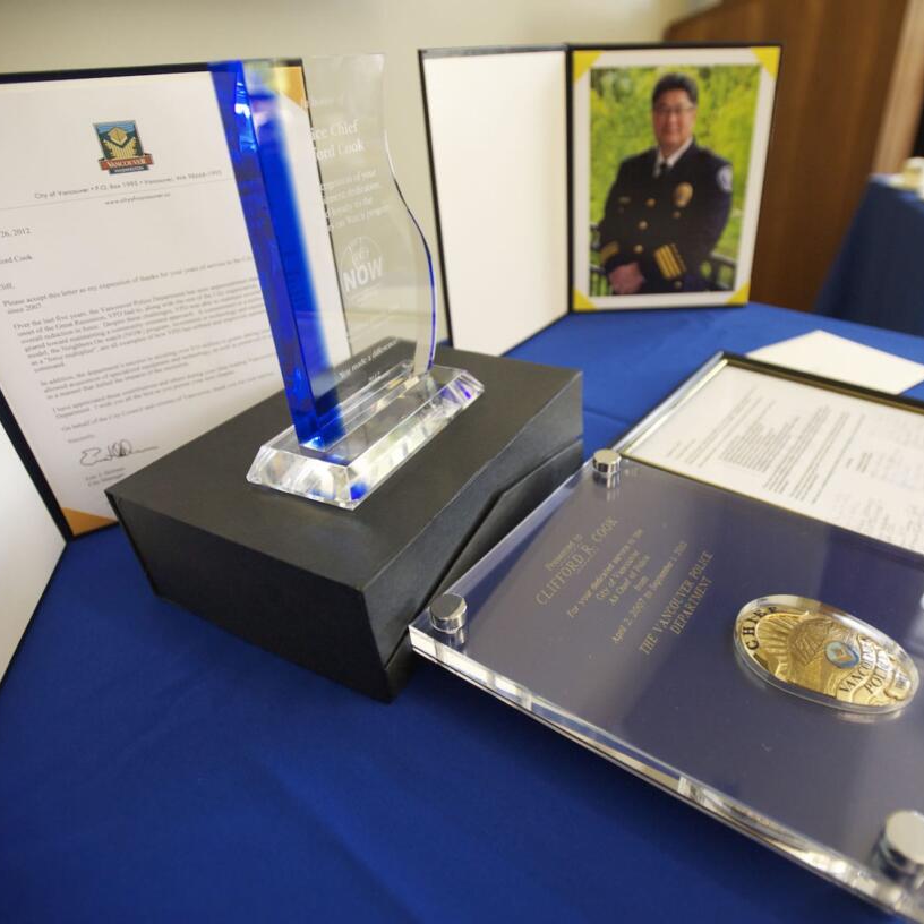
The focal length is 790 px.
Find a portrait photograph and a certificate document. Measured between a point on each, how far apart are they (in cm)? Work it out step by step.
Portrait photograph: at (668, 173), depth ~ 75.9 cm
Certificate document: at (88, 258), depth ~ 45.2 cm
Gap in the image plane ~ 41.4 cm
Depth gap = 75.9 - 45.2 = 30.7 cm
Distance = sqrt(gap in the image plane**2 + depth gap**2) = sqrt(41.4**2 + 30.7**2) = 51.5 cm
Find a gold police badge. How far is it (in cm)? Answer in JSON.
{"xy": [823, 655], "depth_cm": 35.7}
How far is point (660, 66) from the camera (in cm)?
71.6
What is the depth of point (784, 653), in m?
0.36
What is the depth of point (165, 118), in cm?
45.6
